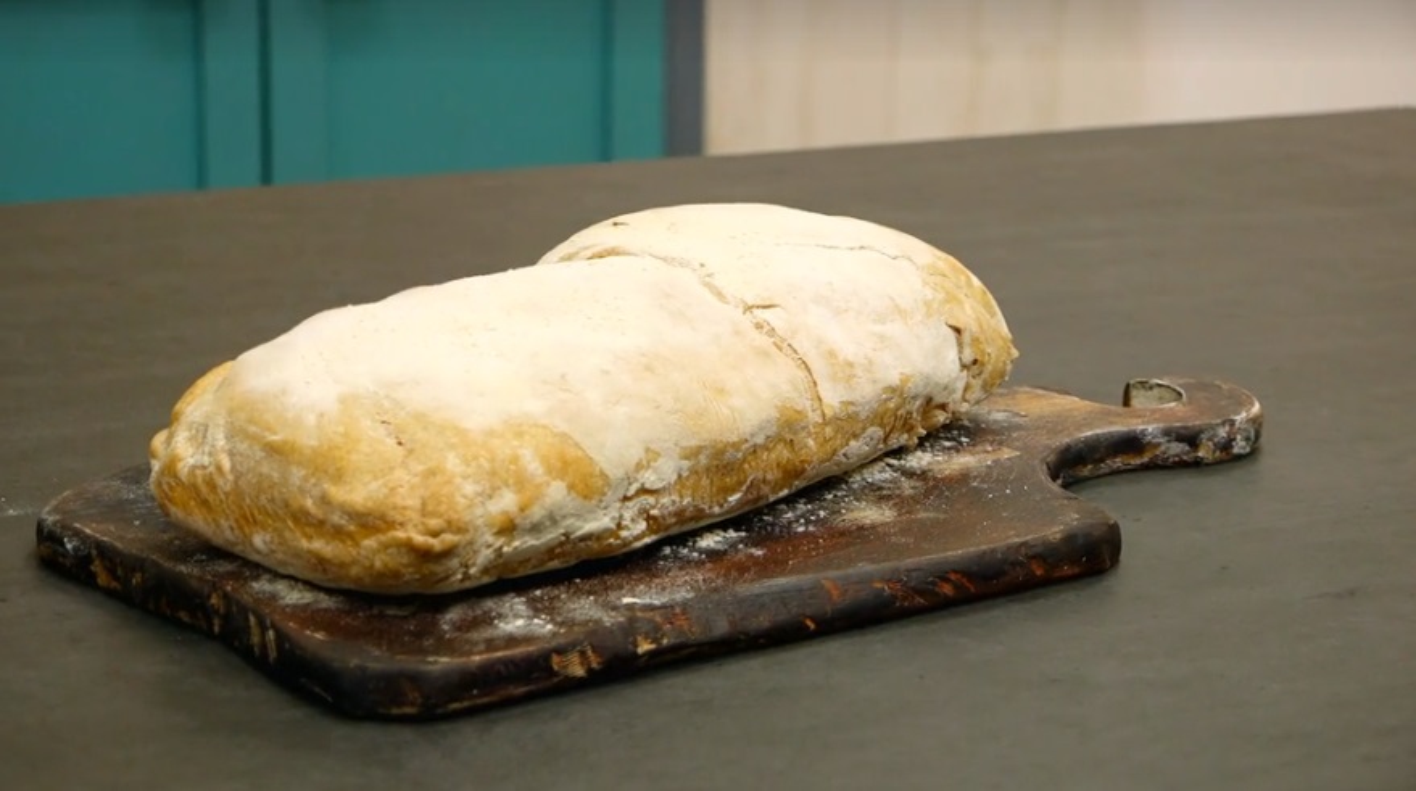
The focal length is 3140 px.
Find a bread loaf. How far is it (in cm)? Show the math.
Position in the image: (575, 398)
Edge pixels: (157, 495), (994, 308)
Apparent size = √((994 - 157)² + (495 - 308)²) = 858 px
Real size ≈ 32.0 cm
Distance = focal length × real size / apparent size = 3140 × 32.0 / 858 = 117.1 cm
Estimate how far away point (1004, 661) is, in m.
1.130
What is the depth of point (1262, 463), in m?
1.362
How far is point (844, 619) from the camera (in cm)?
115.1
